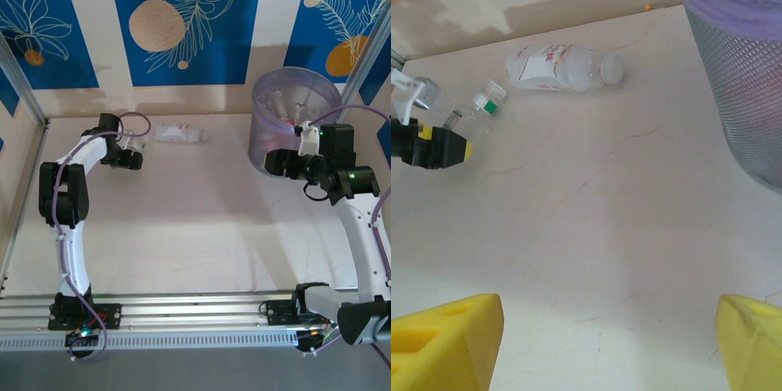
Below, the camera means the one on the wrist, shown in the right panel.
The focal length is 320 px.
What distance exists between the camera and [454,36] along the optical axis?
2.352 feet

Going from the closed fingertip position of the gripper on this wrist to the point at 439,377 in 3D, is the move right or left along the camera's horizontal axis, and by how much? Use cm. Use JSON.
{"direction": "left", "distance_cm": 3.6}

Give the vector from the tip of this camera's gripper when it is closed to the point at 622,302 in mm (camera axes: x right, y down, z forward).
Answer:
(36, 93, 281)

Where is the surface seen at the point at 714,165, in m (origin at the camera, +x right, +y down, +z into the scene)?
(0.156, -0.036, 0.379)

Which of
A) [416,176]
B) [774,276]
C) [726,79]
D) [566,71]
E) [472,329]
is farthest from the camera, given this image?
[416,176]

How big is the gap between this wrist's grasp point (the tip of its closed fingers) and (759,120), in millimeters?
202

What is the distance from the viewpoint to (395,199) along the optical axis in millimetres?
647

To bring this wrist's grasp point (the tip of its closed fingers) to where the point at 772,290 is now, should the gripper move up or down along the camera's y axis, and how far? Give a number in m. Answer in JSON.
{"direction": "down", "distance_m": 0.062}

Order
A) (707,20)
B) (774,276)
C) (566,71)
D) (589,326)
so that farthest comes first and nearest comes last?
1. (566,71)
2. (589,326)
3. (774,276)
4. (707,20)

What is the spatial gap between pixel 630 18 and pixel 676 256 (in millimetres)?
399

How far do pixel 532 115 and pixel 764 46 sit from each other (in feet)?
1.450

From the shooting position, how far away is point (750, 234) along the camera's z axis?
0.335m

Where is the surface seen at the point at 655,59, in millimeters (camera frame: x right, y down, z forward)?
(103, -203, 472)

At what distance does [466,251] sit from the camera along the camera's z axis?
0.514 metres

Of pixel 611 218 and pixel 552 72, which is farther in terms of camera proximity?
pixel 552 72

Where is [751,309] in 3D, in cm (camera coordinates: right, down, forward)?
(4.1, 2.9, 7.7)

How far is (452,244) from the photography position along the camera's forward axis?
21.03 inches

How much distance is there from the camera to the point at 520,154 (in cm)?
53.3

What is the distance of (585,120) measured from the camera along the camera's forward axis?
49.3cm

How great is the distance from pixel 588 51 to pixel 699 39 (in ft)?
0.925

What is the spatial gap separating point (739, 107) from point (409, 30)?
0.776 m

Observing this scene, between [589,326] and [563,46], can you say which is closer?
[589,326]

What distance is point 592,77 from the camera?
0.461 m

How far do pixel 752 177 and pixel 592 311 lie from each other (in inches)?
9.68

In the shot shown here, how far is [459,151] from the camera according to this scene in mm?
513

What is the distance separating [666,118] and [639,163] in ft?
0.239

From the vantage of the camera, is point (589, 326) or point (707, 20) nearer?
point (707, 20)
